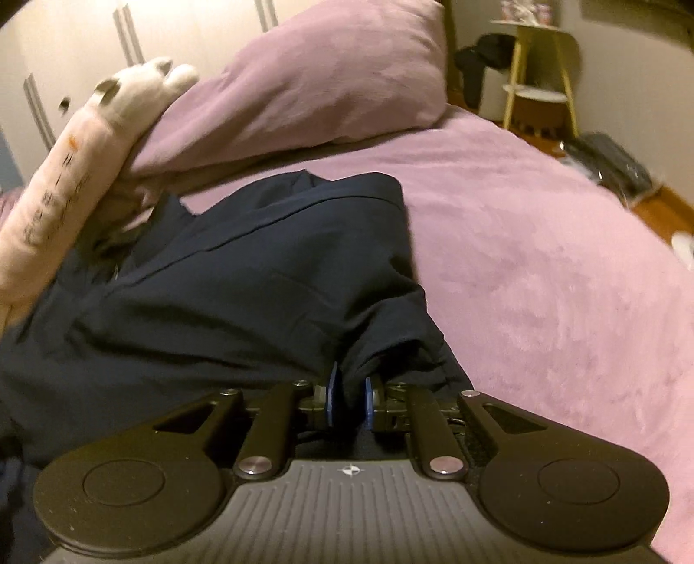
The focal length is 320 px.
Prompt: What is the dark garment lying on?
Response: The dark garment is lying on a bed with a pink cover.

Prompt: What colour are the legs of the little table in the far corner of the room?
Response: The legs of the little table are yellow.

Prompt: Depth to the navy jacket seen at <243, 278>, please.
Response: It's 155 millimeters away.

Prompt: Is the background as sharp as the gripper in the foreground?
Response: No, the background is blurrier.

